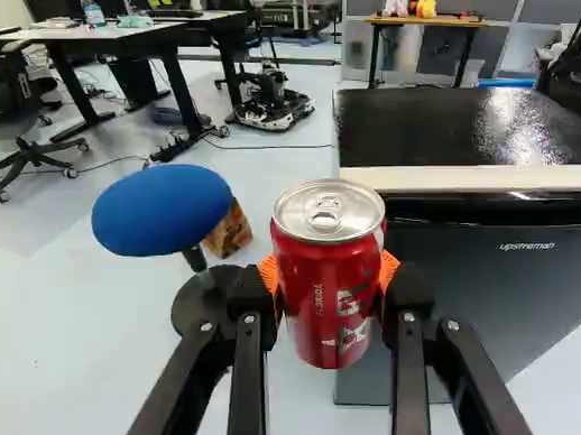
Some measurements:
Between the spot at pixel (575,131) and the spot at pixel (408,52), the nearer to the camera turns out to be the spot at pixel (575,131).
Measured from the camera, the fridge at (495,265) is 33.5 cm away.
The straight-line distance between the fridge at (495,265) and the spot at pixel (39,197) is 234.8 cm.
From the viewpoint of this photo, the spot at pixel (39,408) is 90.4 cm away.
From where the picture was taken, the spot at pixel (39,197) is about 182.7 cm away.
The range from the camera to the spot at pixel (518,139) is 38.2 cm.
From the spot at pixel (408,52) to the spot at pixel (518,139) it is 303.7 cm.
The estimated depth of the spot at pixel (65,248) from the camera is 145.5 cm.
